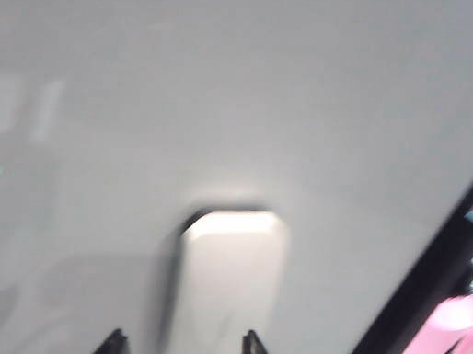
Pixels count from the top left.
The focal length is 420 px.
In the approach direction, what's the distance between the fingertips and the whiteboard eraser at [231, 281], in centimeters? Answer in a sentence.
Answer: Looking down the gripper's axis, the fingertips are behind the whiteboard eraser at [231, 281] by 13.4 cm.
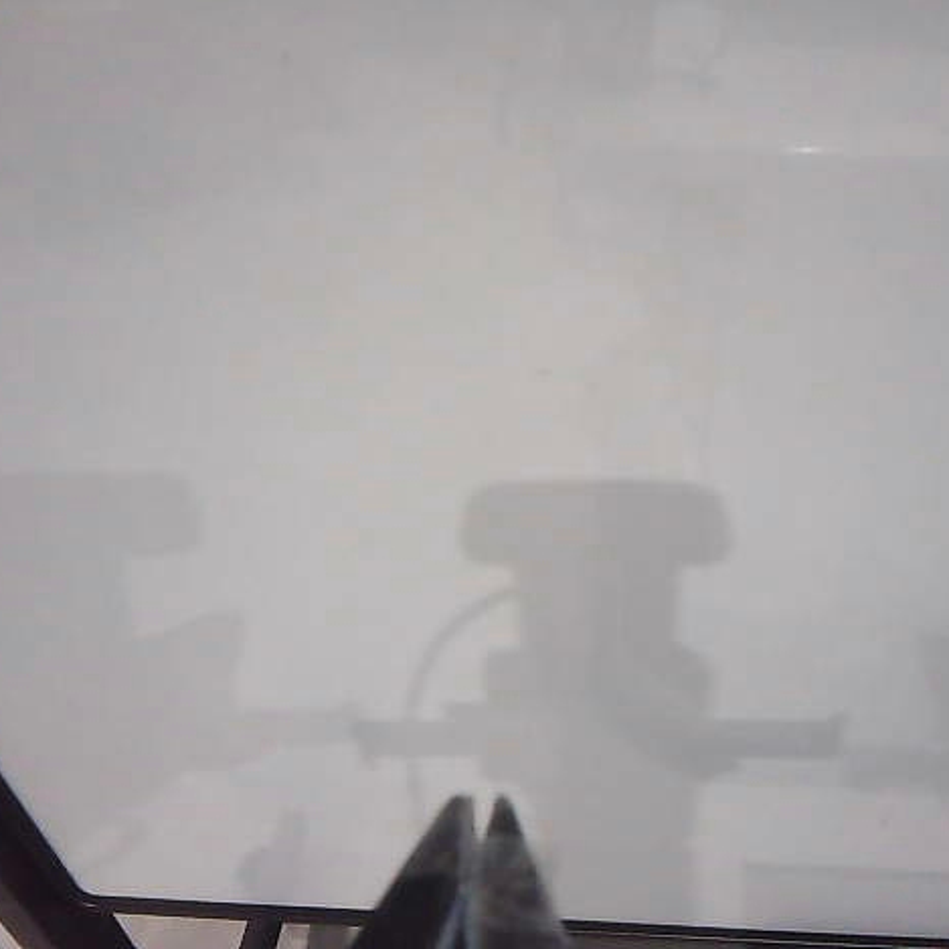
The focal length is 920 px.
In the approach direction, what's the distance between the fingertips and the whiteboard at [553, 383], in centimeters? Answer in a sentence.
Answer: Looking down the gripper's axis, the fingertips are behind the whiteboard at [553, 383] by 16.2 cm.
